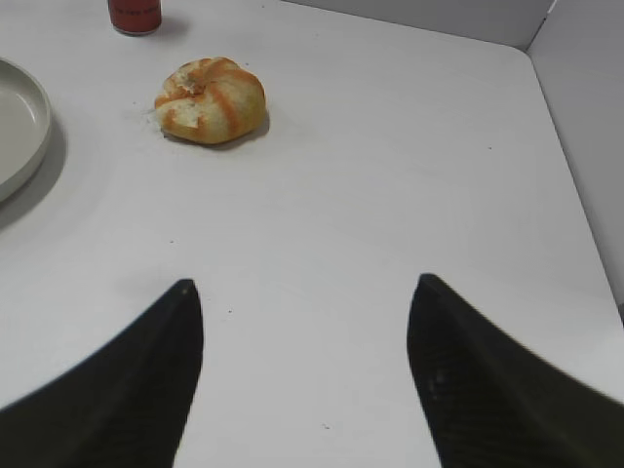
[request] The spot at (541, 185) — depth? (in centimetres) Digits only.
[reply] 45.0
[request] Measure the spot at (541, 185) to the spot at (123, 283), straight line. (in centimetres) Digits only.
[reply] 37.3
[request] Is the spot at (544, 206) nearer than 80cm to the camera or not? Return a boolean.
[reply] True
